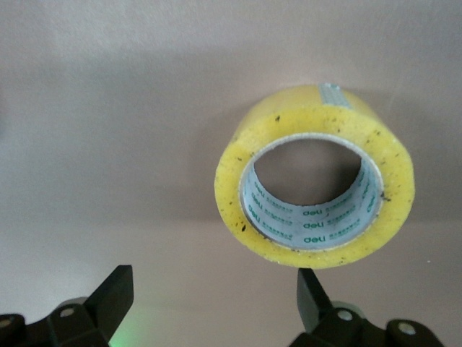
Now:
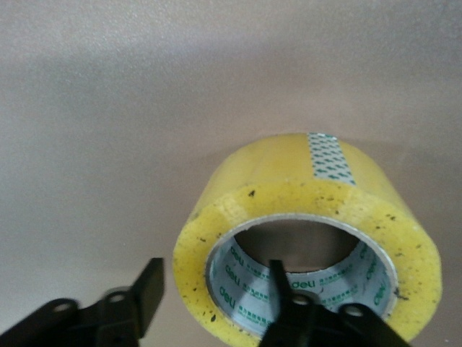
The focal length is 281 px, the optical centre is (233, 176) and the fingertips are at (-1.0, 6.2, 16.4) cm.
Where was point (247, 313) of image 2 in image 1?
[269, 227]
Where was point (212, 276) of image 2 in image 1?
[243, 193]
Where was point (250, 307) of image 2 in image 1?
[271, 224]
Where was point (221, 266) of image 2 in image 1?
[249, 191]
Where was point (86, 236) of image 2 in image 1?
[133, 181]
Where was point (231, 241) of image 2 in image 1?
[254, 175]
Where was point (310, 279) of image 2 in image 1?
[317, 208]
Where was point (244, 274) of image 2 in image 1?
[265, 203]
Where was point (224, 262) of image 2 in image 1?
[251, 189]
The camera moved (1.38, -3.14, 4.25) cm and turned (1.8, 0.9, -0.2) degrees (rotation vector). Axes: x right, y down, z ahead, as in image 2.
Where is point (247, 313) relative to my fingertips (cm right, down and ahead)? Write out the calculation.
Same point in image 1: (269, 227)
Lens distortion: small
With the camera's turn undone = (269, 227) rotated by (-1.8, -0.9, 0.2) degrees = (265, 236)
Shift in y = 236 - 313 = -77 px
Pixels from centre = 236 - 176 = 60 px
Depth = (focal length * move down - pixels from centre * move ahead) / shift = (281 * (-3.14) - 60 * 4.25) / (-77) = (-882.34 - 255) / (-77) = -1137.34 / (-77) = 14.8 cm
Right of the camera = (x - centre x) * depth / focal length = (247 - 233) * 14.8 / 281 = 0.7 cm
Down from the camera = (y - centre y) * depth / focal length = (313 - 176) * 14.8 / 281 = 7.2 cm
Offset = (right, down, depth) - fingertips = (0.7, 7.2, 14.8) - (-1.0, 6.2, 16.4) = (1.7, 1.0, -1.6) cm
Between the fingers? yes
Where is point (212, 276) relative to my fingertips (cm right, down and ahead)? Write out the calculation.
Same point in image 1: (243, 193)
Lens distortion: small
With the camera's turn undone = (243, 193) rotated by (-1.8, -0.9, 0.2) degrees = (239, 202)
Shift in y = 202 - 276 = -74 px
Pixels from centre = 202 - 176 = 26 px
Depth = (focal length * move down - pixels from centre * move ahead) / shift = (281 * (-3.14) - 26 * 4.25) / (-74) = (-882.34 - 110.5) / (-74) = -992.84 / (-74) = 13.4 cm
Right of the camera = (x - centre x) * depth / focal length = (212 - 233) * 13.4 / 281 = -1.0 cm
Down from the camera = (y - centre y) * depth / focal length = (276 - 176) * 13.4 / 281 = 4.8 cm
Offset = (right, down, depth) - fingertips = (-1.0, 4.8, 13.4) - (-1.0, 6.2, 16.4) = (0.0, -1.4, -3.0) cm
Between the fingers? maybe
